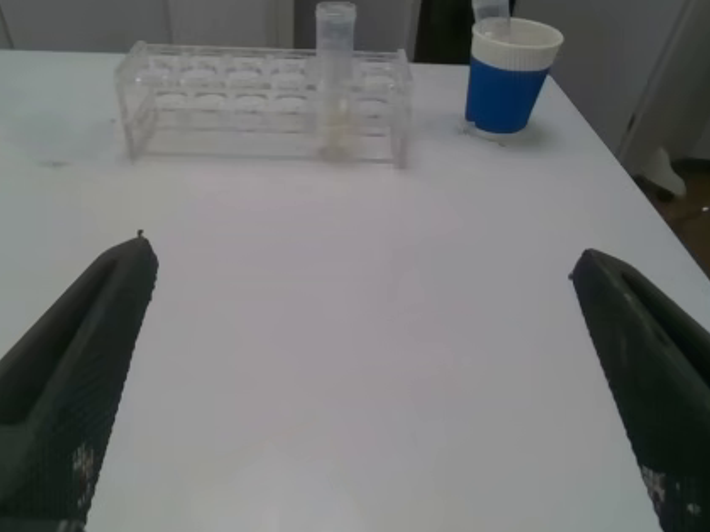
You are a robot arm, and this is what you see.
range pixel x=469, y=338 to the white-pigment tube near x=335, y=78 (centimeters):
24.4
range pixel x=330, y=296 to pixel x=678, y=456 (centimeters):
27.4
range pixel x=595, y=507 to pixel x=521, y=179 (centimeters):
28.9
